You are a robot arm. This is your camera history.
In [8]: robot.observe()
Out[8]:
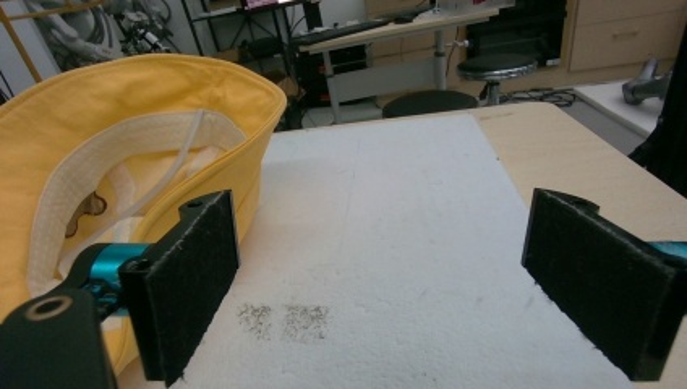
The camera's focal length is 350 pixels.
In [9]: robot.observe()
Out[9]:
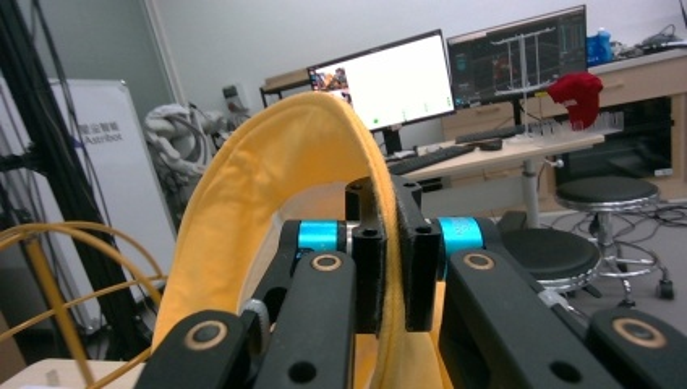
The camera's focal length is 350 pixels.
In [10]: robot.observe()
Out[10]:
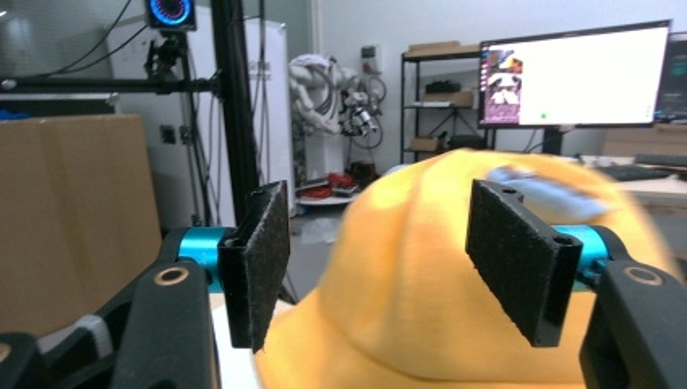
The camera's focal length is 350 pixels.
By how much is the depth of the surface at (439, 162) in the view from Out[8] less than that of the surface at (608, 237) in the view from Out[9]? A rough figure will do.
103 centimeters.
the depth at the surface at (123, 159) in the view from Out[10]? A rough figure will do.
156 centimeters.
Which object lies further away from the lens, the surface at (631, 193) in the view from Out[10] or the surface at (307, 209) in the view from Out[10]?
The surface at (307, 209) in the view from Out[10].
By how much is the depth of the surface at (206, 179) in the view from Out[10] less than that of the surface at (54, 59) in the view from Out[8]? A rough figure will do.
104 centimeters.
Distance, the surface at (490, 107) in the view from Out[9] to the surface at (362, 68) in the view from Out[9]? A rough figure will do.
105 centimeters.
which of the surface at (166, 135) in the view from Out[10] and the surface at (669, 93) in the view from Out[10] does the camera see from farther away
The surface at (166, 135) in the view from Out[10].
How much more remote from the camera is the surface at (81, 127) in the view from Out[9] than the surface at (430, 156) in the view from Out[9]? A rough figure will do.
37 centimeters.
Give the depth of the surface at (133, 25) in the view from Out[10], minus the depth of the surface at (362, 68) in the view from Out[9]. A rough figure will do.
28 centimeters.
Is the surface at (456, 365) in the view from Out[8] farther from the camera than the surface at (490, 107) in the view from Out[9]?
No.
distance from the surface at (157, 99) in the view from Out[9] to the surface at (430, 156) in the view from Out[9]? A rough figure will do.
284 centimeters.
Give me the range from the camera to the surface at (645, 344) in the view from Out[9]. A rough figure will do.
5 centimeters.
